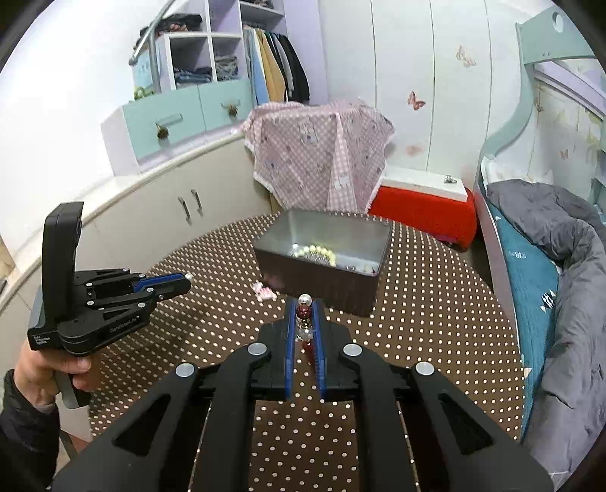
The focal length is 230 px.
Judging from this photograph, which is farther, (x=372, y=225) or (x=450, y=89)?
(x=450, y=89)

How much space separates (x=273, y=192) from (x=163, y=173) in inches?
24.56

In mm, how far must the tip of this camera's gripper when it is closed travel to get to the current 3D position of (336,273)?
104

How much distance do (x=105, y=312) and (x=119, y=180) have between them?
36.66 inches

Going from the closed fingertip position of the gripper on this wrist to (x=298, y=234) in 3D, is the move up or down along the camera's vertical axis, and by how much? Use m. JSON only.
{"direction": "up", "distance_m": 0.055}

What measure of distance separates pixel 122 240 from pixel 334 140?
2.944 feet

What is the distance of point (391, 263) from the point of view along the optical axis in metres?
0.316

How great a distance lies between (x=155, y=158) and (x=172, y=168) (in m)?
0.115

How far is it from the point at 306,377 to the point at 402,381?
0.164 metres

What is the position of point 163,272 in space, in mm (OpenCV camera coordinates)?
(-231, 42, 341)

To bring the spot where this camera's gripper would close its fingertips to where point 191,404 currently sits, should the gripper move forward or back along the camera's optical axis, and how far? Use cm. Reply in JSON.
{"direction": "back", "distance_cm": 8.1}

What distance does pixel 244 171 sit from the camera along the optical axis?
1087 mm

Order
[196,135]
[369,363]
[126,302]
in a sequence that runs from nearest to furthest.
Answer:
[369,363] → [126,302] → [196,135]

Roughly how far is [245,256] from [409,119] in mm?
1485

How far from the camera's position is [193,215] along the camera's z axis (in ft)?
2.914

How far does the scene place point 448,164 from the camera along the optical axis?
1.308m

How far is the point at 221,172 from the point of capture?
0.963 m

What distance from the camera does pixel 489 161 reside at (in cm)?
106.4

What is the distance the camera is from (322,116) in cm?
86.9

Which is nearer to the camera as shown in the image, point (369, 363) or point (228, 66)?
point (369, 363)

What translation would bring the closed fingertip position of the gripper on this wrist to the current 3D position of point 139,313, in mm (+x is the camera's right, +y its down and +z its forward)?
(-125, 14, 13)

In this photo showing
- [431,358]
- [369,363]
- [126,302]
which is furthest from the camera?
[431,358]

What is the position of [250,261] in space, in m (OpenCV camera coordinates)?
(-0.078, 0.021, 0.346)

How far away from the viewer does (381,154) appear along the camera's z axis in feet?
4.152

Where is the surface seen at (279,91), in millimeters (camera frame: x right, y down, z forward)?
(-128, -893, 1127)

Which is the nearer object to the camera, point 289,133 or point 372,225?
point 372,225

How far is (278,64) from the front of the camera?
1.071 m
